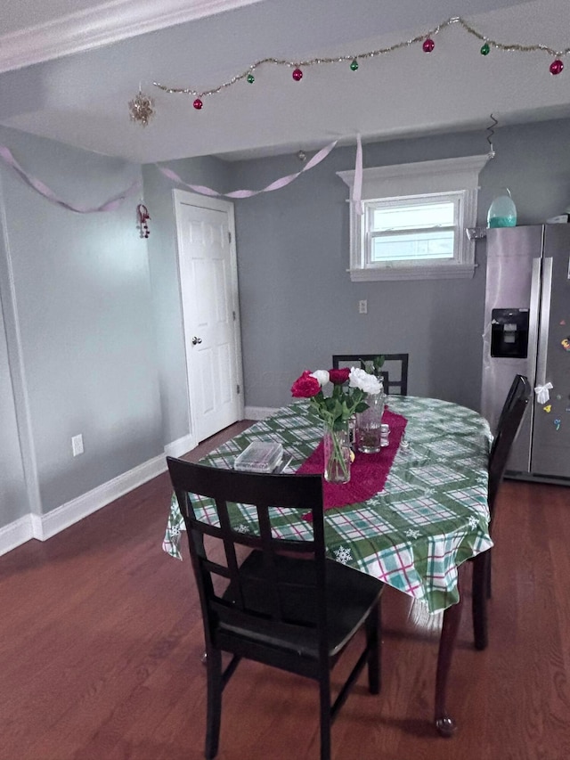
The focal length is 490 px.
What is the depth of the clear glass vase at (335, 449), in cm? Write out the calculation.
Edge pixels: (343, 424), (344, 483)
True size ~ 19.3 cm
Size in the image = sqrt((344 - 343)**2 + (483 - 424)**2) = 59 px
Depth = focal length * true size / size in the image = 490 * 19.3 / 59 = 160.3 cm
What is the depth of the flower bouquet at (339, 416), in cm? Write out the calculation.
Edge pixels: (339, 368), (339, 483)
True size ~ 37.5 cm
Size in the image = 483 - 368 = 115 px
Depth = focal length * true size / size in the image = 490 * 37.5 / 115 = 159.8 cm
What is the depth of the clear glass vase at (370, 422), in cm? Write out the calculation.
Edge pixels: (372, 395), (366, 453)
True size ~ 22.1 cm
Size in the image = sqrt((372 - 366)**2 + (453 - 395)**2) = 58 px
Depth = focal length * true size / size in the image = 490 * 22.1 / 58 = 186.7 cm
